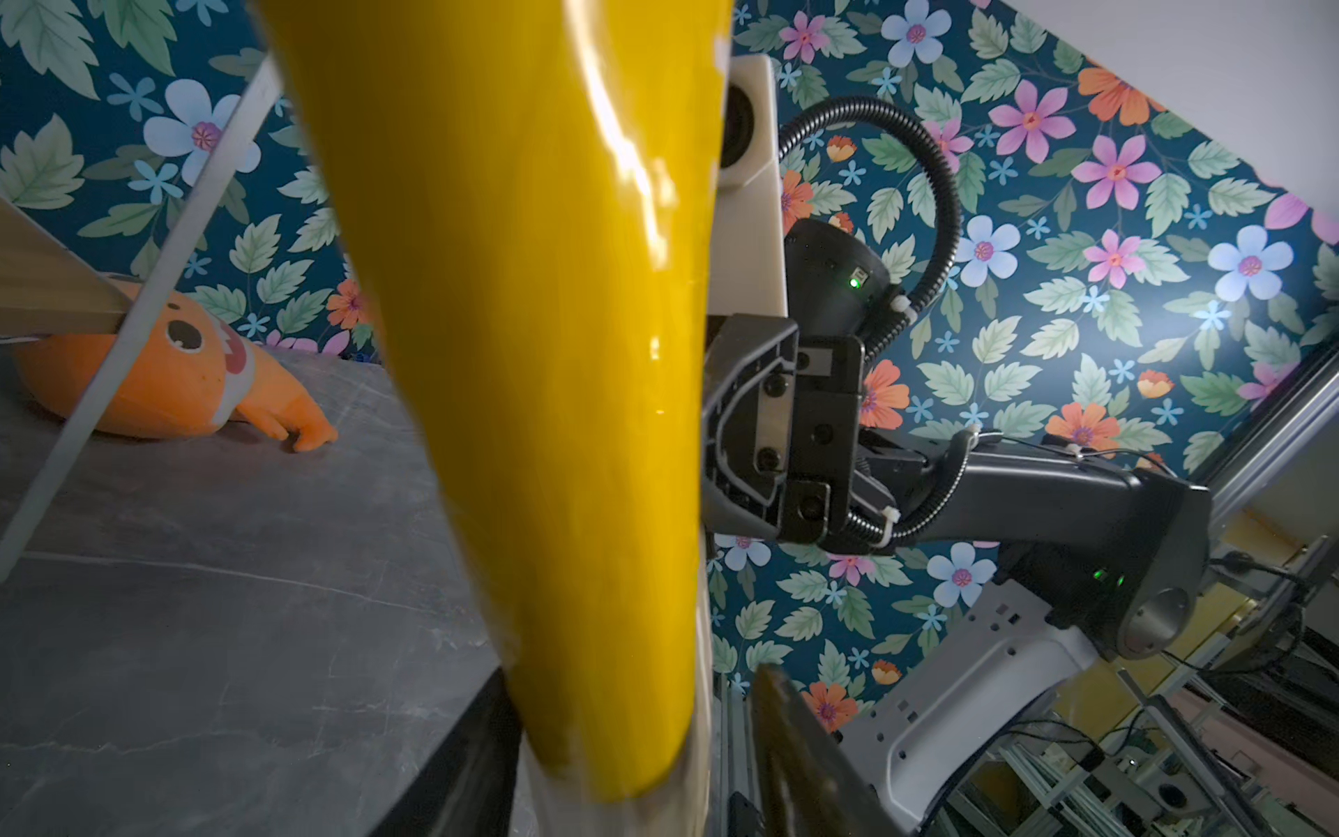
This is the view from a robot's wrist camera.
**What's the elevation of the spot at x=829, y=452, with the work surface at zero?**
Roughly 30.8 cm

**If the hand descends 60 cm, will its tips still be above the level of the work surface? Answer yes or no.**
No

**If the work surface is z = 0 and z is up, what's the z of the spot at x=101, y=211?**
Roughly 8.2 cm

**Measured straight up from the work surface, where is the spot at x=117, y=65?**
Roughly 19.3 cm

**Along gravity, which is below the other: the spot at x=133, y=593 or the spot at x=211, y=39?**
The spot at x=133, y=593

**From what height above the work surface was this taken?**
Roughly 29.6 cm

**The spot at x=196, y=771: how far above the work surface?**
Roughly 0.0 cm

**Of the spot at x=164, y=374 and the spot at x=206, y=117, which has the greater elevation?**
The spot at x=206, y=117

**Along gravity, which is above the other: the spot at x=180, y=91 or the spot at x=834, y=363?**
The spot at x=834, y=363

